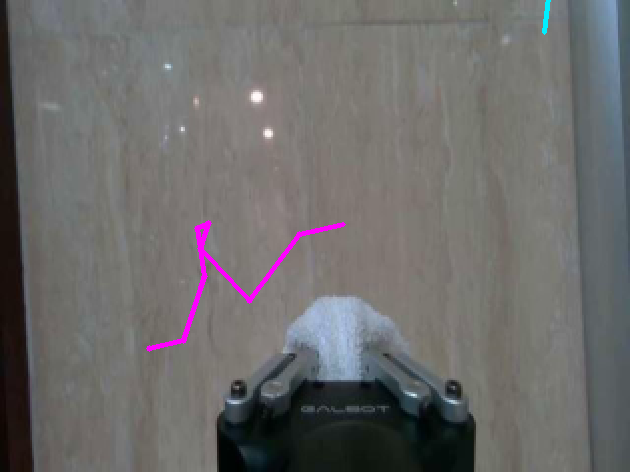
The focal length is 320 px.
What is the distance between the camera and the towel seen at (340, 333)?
17.7 centimeters
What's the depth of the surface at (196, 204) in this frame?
26.4 centimeters
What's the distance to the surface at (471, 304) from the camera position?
27.6 centimeters
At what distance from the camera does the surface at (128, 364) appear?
25.7 centimeters
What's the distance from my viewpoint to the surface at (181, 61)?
26.7 centimeters
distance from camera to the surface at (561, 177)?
28.5 centimeters
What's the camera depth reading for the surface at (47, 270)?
25.6 centimeters
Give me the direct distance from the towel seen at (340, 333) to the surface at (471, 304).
15.4 centimeters
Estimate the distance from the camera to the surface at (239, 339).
26.3 centimeters
